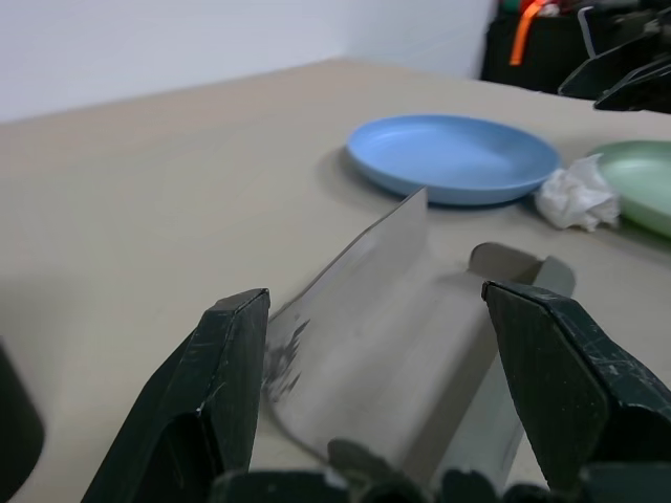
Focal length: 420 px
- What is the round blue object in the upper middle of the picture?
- A blue plate
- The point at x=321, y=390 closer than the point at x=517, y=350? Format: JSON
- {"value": false}
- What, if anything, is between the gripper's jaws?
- A grey, open tray-like object with a bent-up side is between the jaws.
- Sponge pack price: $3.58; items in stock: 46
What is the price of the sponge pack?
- $3.58
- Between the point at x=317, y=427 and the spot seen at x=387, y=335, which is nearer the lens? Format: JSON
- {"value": "point at x=317, y=427"}
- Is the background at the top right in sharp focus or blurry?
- Slightly blurry
